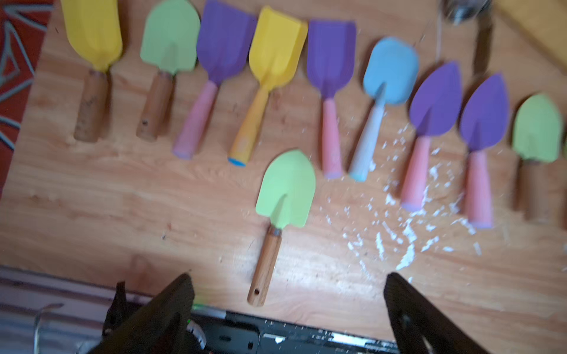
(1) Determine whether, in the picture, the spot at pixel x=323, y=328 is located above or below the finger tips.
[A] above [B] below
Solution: B
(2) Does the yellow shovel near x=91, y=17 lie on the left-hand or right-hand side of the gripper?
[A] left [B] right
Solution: A
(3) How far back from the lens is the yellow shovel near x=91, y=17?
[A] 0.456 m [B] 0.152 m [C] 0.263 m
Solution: C
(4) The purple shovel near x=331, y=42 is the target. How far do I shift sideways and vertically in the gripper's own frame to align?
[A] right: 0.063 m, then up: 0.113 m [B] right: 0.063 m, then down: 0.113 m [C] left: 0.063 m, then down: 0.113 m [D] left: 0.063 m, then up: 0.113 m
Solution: A
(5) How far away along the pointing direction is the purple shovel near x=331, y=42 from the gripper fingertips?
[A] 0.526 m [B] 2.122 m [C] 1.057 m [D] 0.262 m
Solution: D
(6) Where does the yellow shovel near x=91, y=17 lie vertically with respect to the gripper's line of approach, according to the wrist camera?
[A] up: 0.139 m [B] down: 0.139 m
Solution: A
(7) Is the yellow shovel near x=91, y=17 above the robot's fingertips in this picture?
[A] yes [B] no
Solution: A
